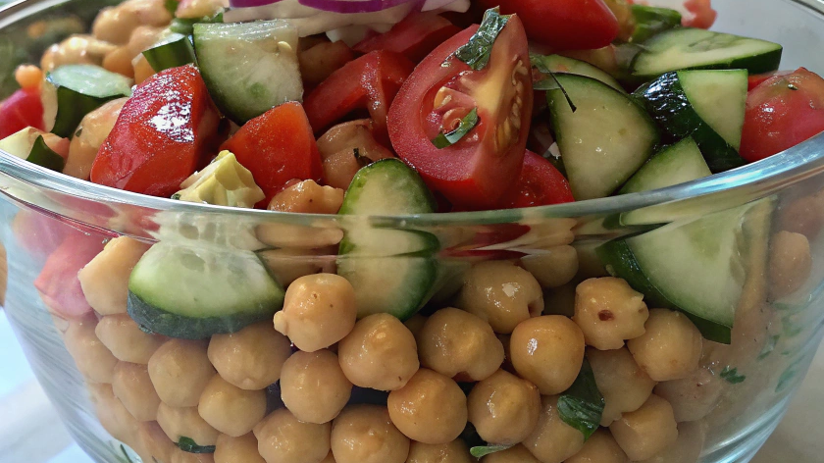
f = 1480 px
How far is the chickpea at (459, 344) from me, looking through this camera? Tell me briefly.

The depth is 0.22 metres.

Give the depth of the cucumber slice at (390, 248) relative to the camera. Tell me briefly.

Roughly 0.20 metres from the viewpoint.

Taking 0.09 metres as the threshold, is the spot at pixel (583, 264) beyond it from the camera? Yes or no?

Yes.

What's the distance from my viewpoint to the basil leaf at (582, 402)? Tell me briefly.

I'd estimate 0.22 metres.

camera to the red tomato wedge at (454, 101) distance pls
Tell me briefly.

The depth is 0.24 metres.

The cucumber slice at (390, 248) is how far from the spot at pixel (451, 98)? Tell me briefly.

My estimate is 0.05 metres.

Estimate the distance that separates the red tomato wedge at (454, 101) and the basil leaf at (582, 402). Tell me briefly.

Roughly 0.05 metres in a straight line.

Looking at this photo, what's the depth of the spot at pixel (249, 57)? Tell me briefly.

It's 0.26 metres away.

